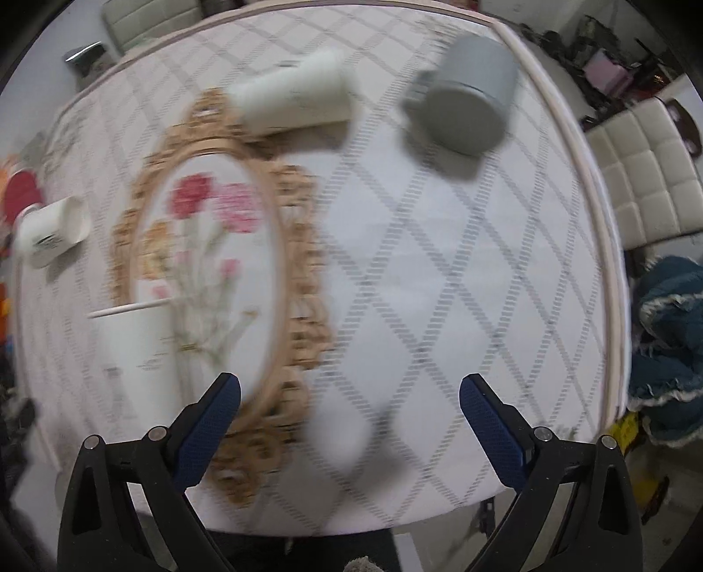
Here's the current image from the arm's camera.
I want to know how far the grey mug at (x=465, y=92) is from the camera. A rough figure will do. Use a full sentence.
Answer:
The depth of the grey mug at (x=465, y=92) is 13 cm.
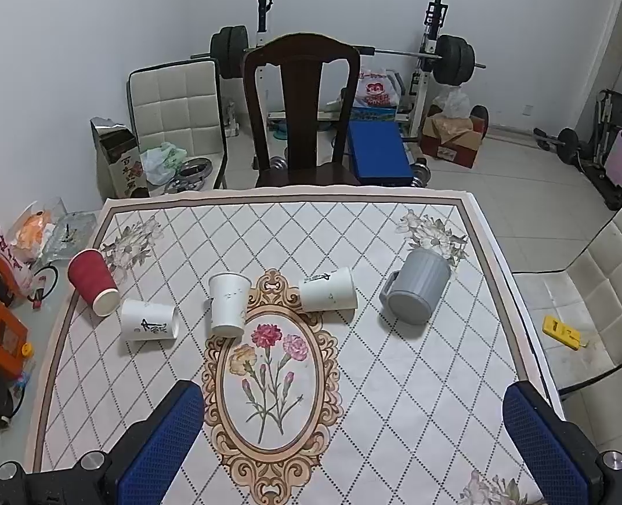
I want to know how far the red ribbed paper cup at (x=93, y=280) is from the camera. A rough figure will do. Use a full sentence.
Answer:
The depth of the red ribbed paper cup at (x=93, y=280) is 56 cm.
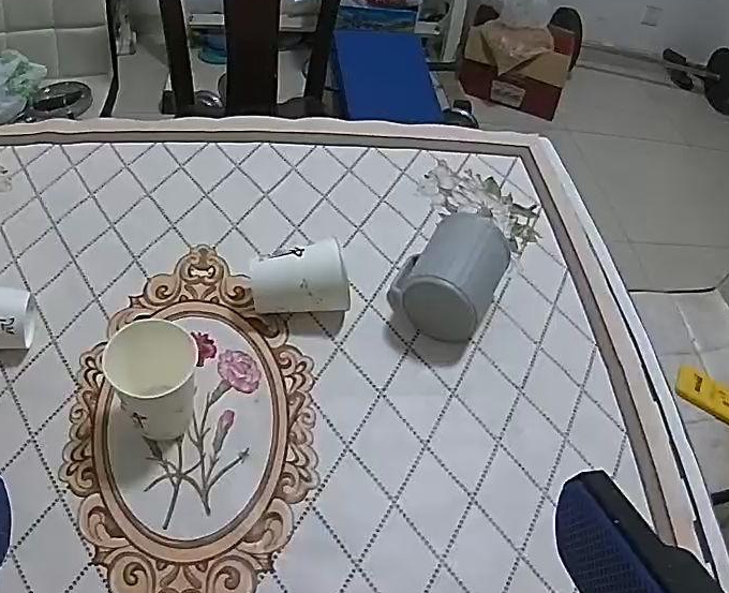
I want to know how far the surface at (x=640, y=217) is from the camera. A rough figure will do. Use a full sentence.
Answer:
The depth of the surface at (x=640, y=217) is 203 cm.
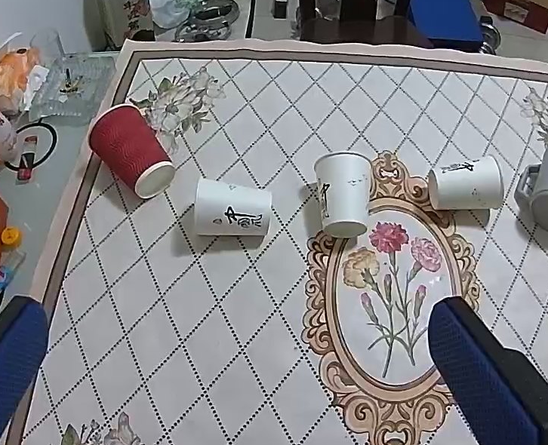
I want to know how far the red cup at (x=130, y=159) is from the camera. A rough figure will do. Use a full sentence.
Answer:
The depth of the red cup at (x=130, y=159) is 56 cm.
